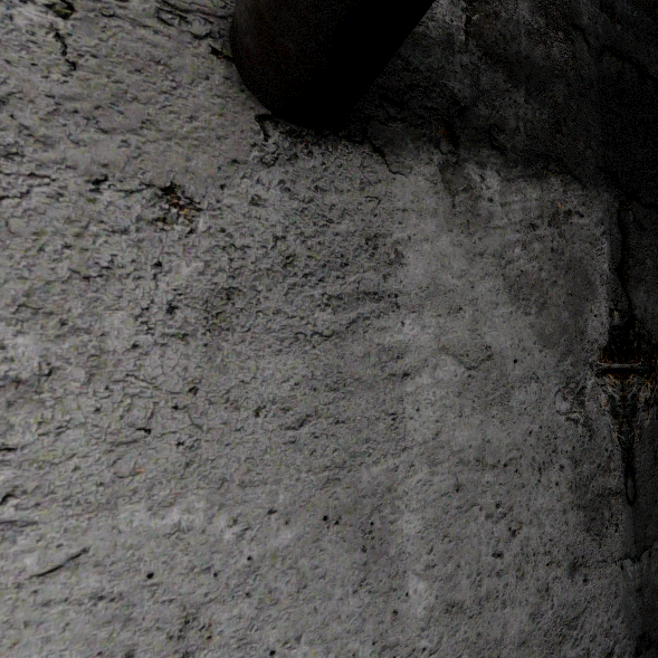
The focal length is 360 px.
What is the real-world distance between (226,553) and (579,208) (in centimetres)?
279

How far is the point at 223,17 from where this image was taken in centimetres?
142

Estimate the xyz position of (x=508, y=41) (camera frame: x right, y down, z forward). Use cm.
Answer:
(112, -178, 219)

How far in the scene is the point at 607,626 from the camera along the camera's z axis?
81.7 inches

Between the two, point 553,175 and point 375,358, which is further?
point 553,175

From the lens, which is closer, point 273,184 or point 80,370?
point 80,370

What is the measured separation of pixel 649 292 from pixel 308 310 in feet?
9.07

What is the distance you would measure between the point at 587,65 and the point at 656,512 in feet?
10.5

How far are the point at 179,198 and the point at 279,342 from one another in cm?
63

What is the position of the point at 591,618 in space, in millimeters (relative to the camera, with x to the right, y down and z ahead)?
(1501, 1654, 2024)

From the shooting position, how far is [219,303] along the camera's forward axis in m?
1.31

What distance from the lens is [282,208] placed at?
4.76ft

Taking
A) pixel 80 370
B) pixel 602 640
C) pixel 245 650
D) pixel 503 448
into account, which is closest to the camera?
pixel 80 370

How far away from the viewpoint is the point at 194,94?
1.34 m

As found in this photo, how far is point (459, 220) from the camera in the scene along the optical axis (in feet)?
6.13

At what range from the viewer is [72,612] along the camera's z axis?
106 centimetres

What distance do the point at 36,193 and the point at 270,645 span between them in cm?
170

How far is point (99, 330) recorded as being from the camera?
3.77 feet

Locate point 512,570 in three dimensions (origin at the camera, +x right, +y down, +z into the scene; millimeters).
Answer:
(929, 1222, 1800)

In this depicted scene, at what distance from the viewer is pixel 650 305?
104 inches

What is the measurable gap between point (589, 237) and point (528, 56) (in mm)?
1230

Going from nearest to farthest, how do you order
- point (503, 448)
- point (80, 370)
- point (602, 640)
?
point (80, 370) → point (503, 448) → point (602, 640)

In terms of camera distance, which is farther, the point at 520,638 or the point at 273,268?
the point at 520,638
